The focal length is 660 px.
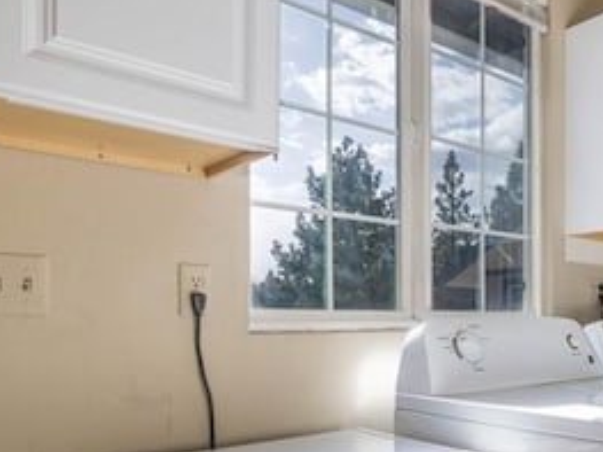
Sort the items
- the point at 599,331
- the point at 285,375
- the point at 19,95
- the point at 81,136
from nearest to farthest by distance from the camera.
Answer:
1. the point at 19,95
2. the point at 81,136
3. the point at 285,375
4. the point at 599,331

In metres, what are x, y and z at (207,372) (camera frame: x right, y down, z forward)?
(-0.20, 0.33, 1.53)

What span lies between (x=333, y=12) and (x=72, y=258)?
100 centimetres

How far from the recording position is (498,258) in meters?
2.20

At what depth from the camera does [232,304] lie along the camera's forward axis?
1576mm

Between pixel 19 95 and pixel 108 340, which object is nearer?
pixel 19 95

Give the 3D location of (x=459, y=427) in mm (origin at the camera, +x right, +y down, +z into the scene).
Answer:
(357, 459, 1423)

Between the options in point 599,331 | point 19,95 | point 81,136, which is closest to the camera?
point 19,95

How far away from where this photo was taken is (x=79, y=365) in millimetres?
1402

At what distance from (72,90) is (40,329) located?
0.49 metres

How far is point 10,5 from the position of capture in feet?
3.67

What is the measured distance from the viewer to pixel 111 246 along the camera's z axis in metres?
1.47

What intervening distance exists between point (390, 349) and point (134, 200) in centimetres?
75

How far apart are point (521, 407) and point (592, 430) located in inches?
8.9

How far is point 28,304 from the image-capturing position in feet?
4.51

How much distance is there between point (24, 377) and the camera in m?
1.36

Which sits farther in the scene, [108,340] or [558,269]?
[558,269]

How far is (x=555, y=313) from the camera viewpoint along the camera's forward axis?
219 centimetres

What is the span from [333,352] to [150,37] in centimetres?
84

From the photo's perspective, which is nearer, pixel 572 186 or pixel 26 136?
pixel 26 136

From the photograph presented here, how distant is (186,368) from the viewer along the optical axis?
1.50 m

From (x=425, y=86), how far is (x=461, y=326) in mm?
780

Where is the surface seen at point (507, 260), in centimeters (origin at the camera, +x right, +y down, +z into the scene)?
(72, 12, 222)
